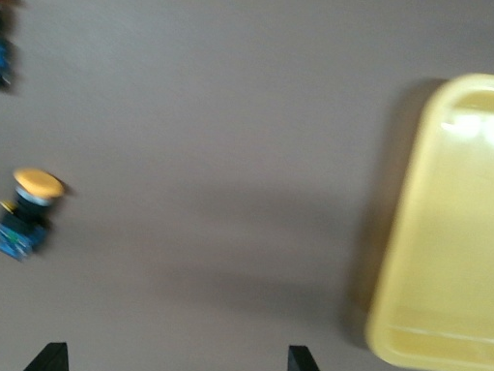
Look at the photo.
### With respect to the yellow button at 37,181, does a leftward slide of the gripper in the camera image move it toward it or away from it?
toward it

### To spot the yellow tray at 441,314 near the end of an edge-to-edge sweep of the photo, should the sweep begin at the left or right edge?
left

